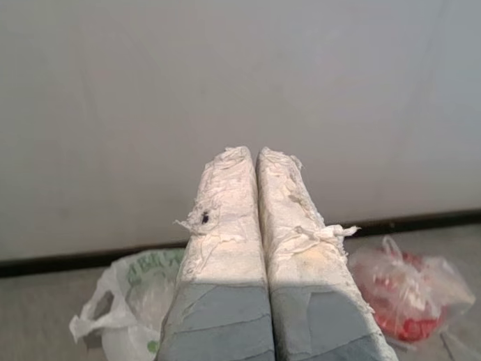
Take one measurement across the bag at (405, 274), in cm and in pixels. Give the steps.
Actual size ≈ 18.7 cm
Endpoints: (386, 237), (437, 332)
Apparent size = √((437 - 386)² + (332 - 237)²) = 108 px
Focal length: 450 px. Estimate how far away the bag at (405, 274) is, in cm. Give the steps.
Depth = focal length · actual size / apparent size = 450 · 18.7 / 108 = 77.9 cm
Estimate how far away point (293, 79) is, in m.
0.705
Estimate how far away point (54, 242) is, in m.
0.896
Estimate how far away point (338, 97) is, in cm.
74.0
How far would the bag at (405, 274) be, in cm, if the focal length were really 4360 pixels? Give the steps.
Depth = focal length · actual size / apparent size = 4360 · 18.7 / 108 = 754.9 cm
